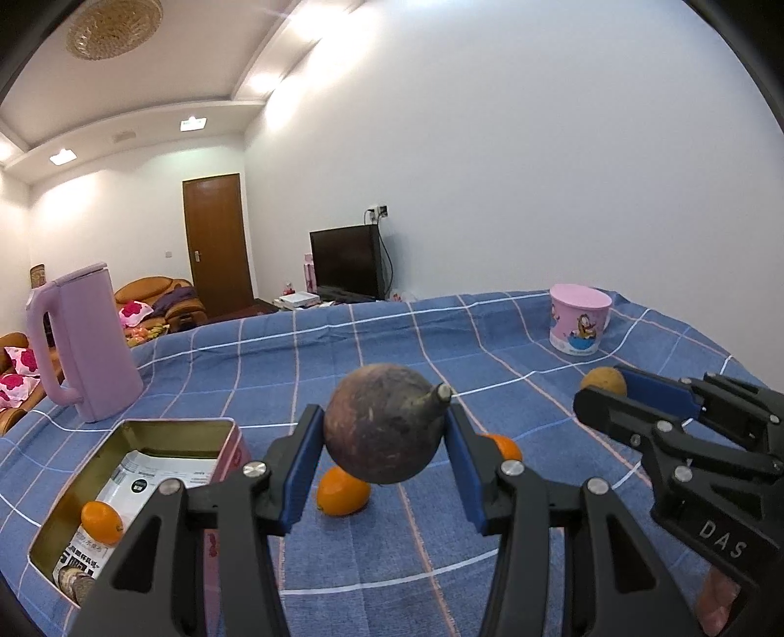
Question: Report the depth value at the dark purple round fruit at 385,412. A rough figure will do. Don't use digits.
Answer: Ten centimetres.

Question: Ignore everything else; how wide is the dark purple round fruit at 385,412? A rough figure will do. Don't use digits.
Answer: Four centimetres.

